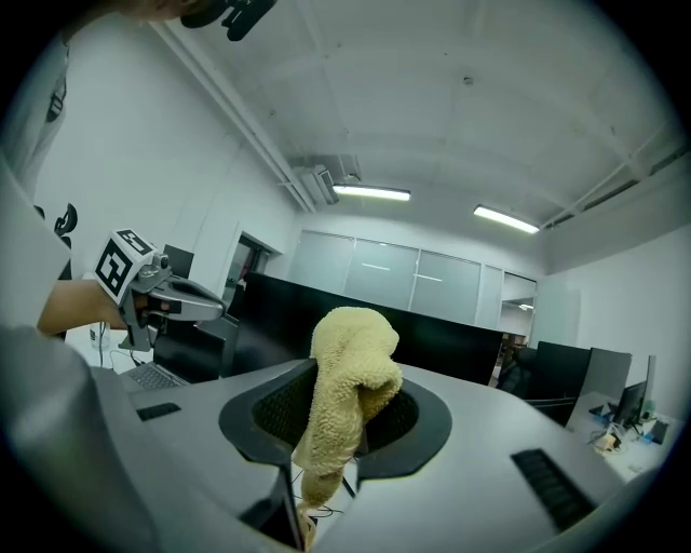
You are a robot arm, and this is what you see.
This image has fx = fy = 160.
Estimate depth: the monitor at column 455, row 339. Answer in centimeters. 25.8 cm
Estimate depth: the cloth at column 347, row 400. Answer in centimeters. 7.1 cm
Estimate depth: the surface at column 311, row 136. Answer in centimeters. 216.3 cm
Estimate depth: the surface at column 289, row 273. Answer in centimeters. 322.1 cm
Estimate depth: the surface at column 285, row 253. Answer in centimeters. 329.9 cm
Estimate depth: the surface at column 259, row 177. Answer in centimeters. 219.3 cm
